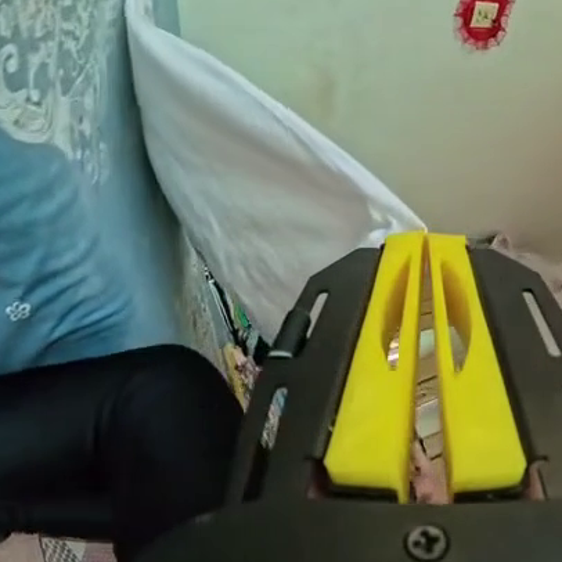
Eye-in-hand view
(1) Pixel column 494, row 202 — depth?
Options: 7.0 meters | 3.6 meters | 1.9 meters
Solution: 1.9 meters
(2) Estimate how far from the lens pixel column 381, row 46 is.
Options: 1.8 meters | 0.4 meters | 0.7 meters | 1.1 meters
Solution: 1.1 meters
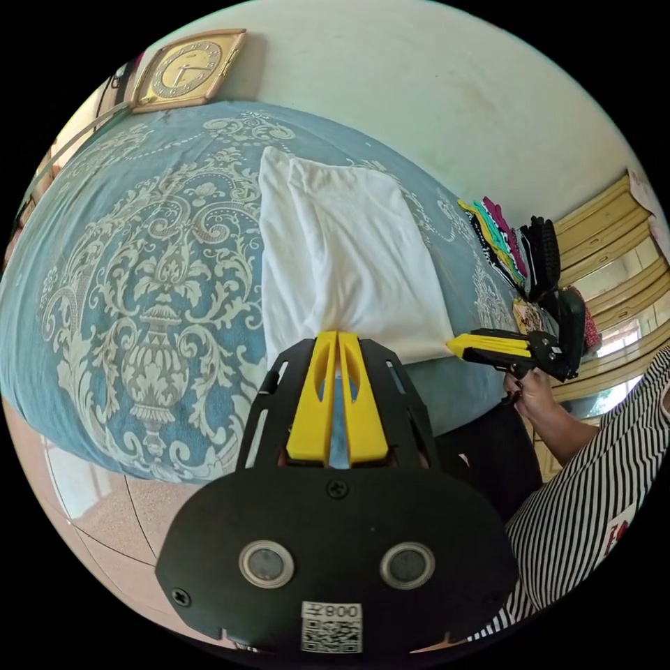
(3) Pixel column 372, row 325 — depth?
Options: 0.7 meters | 0.4 meters | 0.1 meters | 0.2 meters
Solution: 0.2 meters
(4) Estimate how far from the lens pixel column 268, row 232 is.
Options: 0.1 meters | 0.2 meters
Solution: 0.2 meters
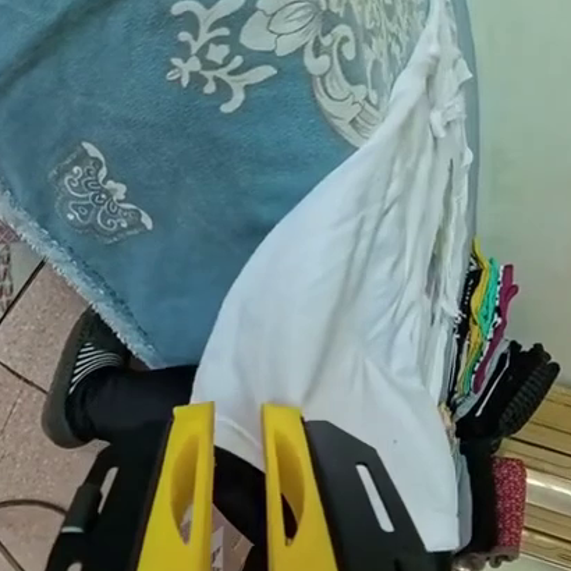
(5) Pixel column 552, row 279 — depth?
Options: 0.8 meters | 1.3 meters | 0.6 meters | 0.4 meters
Solution: 1.3 meters
(6) Estimate how far from the lens pixel column 85, row 396 is.
Options: 0.4 meters | 0.7 meters
Solution: 0.4 meters
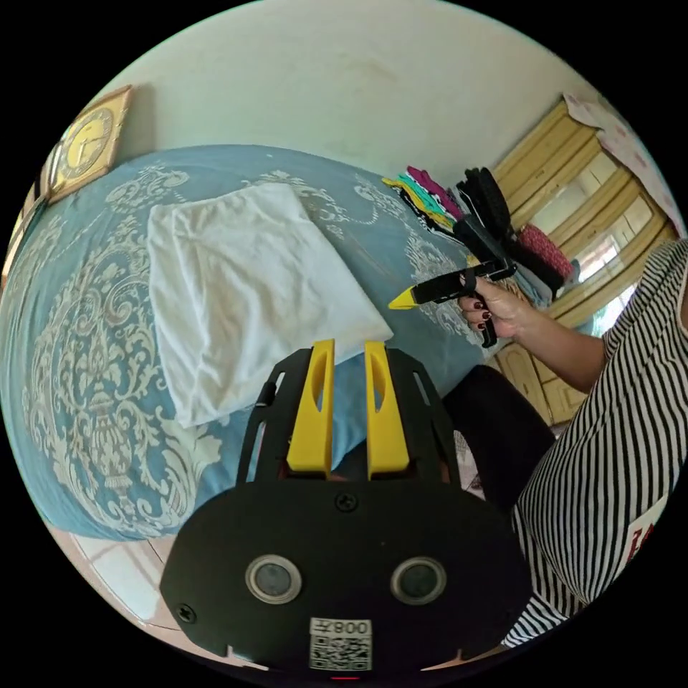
(7) Pixel column 408, row 220 — depth?
Options: 0.9 meters | 0.4 meters | 1.3 meters | 0.6 meters
Solution: 0.6 meters
(8) Estimate how far from the lens pixel column 390, row 359 is.
Options: 0.1 meters | 0.2 meters
Solution: 0.1 meters
